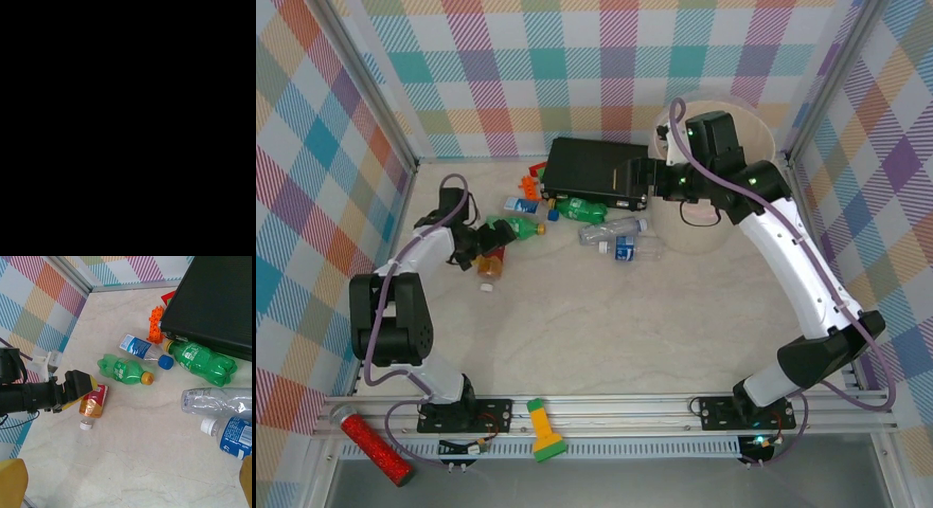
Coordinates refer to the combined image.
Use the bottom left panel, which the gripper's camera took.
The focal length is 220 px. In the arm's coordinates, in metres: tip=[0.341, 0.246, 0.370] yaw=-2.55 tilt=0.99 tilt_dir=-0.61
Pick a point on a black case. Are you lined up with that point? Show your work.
Black case: pixel (241, 305)
Spot straight below the gripper: (232, 481)
Offset right in the picture ≈ 0.083 m
Offset up in the picture ≈ 0.299 m
Picture right, in the arm's axes = (cos(yaw), sin(yaw)) = (cos(-2.55), sin(-2.55)) = (-0.830, -0.558)
Picture up, in the arm's axes = (-sin(yaw), cos(yaw)) = (0.558, -0.830)
Move = offset right × picture right + offset up × picture up = 0.083 × (-0.830, -0.558) + 0.299 × (0.558, -0.830) = (0.098, -0.294) m
Target = tip + move = (0.341, 0.246) + (0.098, -0.294) = (0.439, -0.048) m
Length of the move = √(0.098² + (-0.294)²) = 0.310 m
Lined up (within 0.02 m)? 0.310 ≥ 0.02, so no
